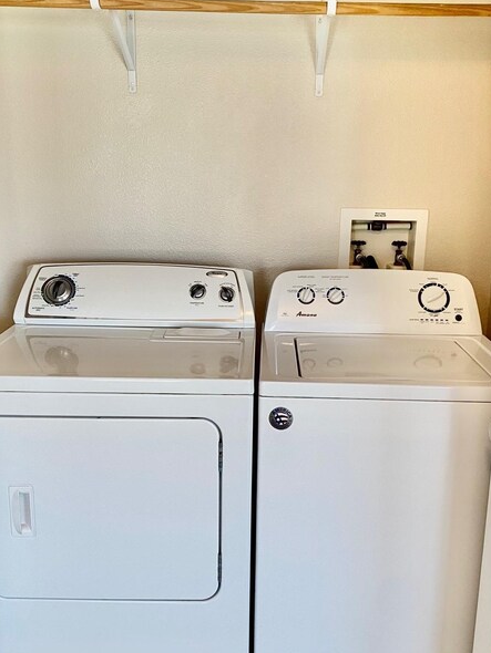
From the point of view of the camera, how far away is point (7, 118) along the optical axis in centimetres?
236

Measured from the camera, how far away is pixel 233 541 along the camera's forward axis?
1.82m

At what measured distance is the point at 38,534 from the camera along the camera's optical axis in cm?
183

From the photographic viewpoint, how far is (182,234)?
8.00 ft

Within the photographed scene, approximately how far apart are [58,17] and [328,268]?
1165 mm

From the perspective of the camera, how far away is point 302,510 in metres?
1.80

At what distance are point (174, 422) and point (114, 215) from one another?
3.09 ft

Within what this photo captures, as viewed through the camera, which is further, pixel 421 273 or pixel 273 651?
pixel 421 273

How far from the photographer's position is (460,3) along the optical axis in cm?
196

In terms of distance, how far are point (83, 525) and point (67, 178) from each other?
1159mm

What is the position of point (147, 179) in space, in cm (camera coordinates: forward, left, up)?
(240, 32, 48)

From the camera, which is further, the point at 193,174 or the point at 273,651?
the point at 193,174

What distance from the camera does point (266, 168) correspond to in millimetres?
2388

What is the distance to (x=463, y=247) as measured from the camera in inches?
95.6

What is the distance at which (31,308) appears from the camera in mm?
2270

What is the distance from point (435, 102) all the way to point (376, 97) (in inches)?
7.5

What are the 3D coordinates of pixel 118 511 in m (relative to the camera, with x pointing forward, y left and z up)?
(1.81, 0.32, -0.47)

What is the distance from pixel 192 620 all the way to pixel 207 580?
0.13 m

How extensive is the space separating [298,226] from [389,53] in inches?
24.1

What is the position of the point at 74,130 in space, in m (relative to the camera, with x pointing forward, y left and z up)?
(2.37, 0.55, 0.64)
